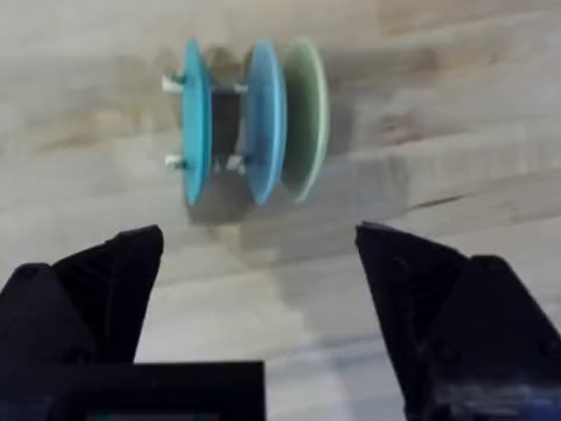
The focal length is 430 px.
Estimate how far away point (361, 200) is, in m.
0.380
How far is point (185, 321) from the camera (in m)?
0.391
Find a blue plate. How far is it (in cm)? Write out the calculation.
Location: (195, 94)
Edges: (196, 42), (196, 200)
Span in the image = 200 − 42 = 158 px
Real span ≈ 10.1 cm
Distance from the camera = focal length × real span ÷ span in the image = 430 × 10.1 ÷ 158 = 27.5 cm
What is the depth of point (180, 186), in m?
0.371
